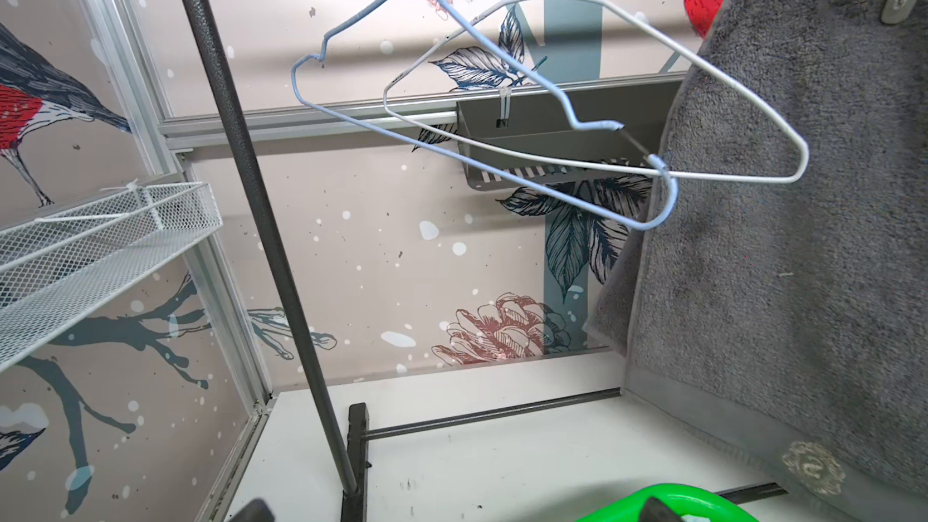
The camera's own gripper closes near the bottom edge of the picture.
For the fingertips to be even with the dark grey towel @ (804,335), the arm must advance 20cm.
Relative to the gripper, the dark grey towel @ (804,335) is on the right.
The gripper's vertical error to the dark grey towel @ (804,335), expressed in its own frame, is 7cm down.
